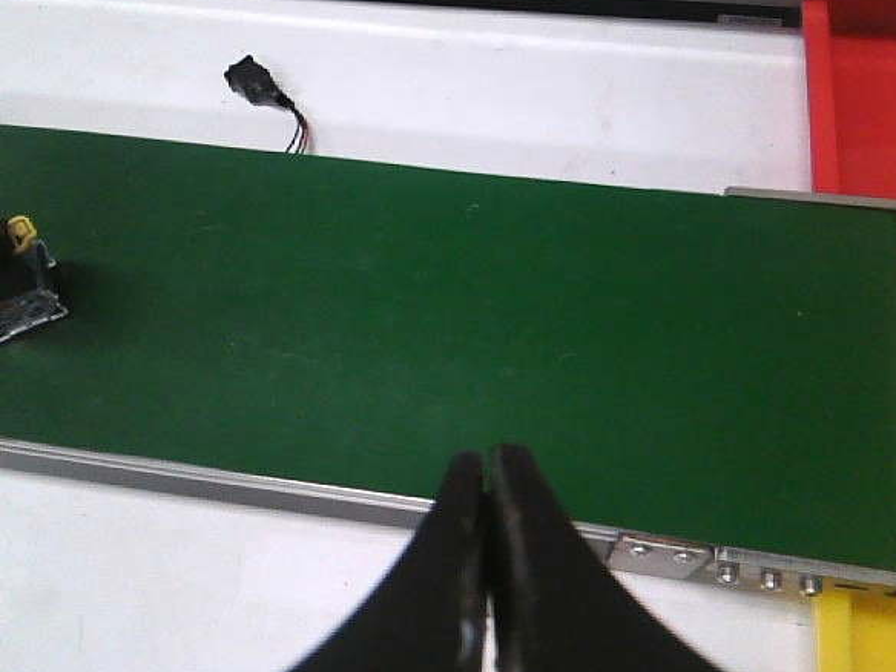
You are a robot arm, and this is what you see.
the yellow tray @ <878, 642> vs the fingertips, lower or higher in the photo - lower
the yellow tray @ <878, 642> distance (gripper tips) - 273 millimetres
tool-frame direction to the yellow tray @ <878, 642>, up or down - down
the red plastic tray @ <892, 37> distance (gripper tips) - 448 millimetres
